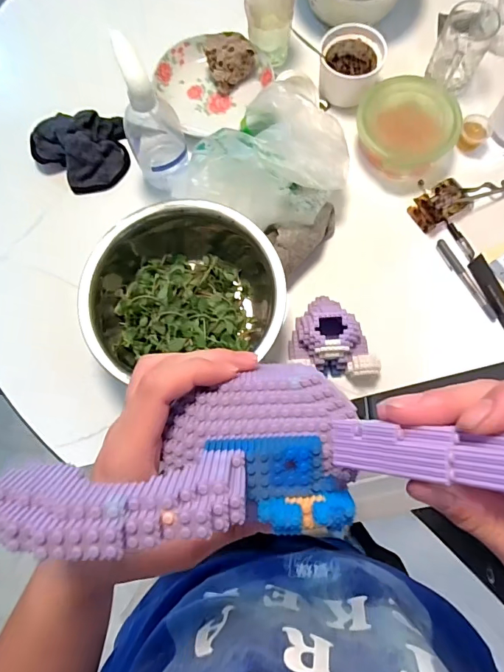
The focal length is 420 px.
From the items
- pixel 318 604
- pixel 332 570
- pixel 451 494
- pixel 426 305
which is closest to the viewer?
pixel 451 494

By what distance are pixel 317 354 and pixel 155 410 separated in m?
0.367

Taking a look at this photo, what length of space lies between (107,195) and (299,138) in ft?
1.021

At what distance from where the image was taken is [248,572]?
371 millimetres

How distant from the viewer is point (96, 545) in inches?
6.01

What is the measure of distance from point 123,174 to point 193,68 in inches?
8.59

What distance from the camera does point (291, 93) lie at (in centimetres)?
56.8

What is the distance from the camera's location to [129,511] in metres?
0.158

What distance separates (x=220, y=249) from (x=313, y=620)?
0.483m

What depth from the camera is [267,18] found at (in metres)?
0.636

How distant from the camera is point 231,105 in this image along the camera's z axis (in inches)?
26.85

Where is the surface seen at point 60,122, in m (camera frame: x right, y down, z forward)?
(-0.295, -0.328, 0.646)

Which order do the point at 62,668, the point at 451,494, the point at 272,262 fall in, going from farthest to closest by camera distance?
1. the point at 272,262
2. the point at 62,668
3. the point at 451,494

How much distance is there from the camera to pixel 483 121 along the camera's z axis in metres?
0.646

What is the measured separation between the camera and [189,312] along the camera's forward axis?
573 millimetres

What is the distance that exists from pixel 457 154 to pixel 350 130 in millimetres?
173

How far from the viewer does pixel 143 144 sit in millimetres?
631

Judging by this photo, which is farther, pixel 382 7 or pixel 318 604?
pixel 382 7

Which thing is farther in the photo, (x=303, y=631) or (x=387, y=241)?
(x=387, y=241)

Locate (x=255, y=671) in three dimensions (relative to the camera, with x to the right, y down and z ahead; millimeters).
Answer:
(2, 196, 245)

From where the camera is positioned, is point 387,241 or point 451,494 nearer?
point 451,494

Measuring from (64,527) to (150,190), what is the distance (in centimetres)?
60.2

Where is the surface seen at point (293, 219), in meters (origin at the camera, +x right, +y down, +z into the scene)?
(0.056, -0.158, 0.568)
